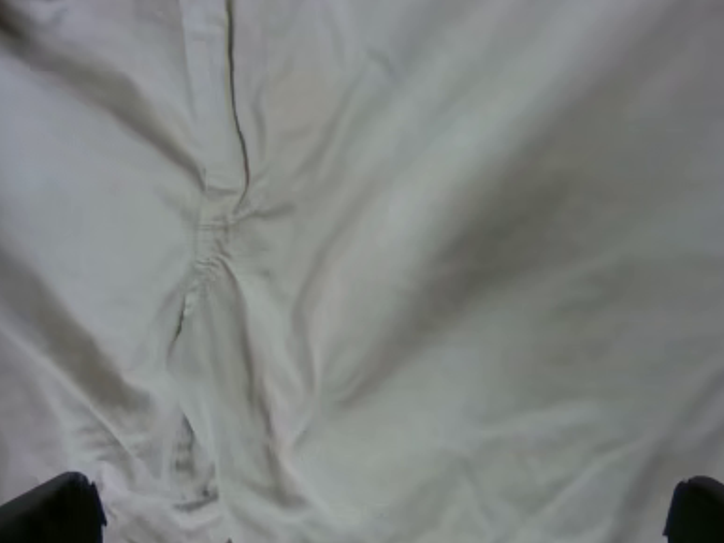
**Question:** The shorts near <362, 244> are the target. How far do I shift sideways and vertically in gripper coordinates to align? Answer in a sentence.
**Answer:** It's 11 mm left and 29 mm down in the gripper's frame.

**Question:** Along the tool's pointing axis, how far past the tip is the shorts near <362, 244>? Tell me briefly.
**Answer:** 195 mm or so.

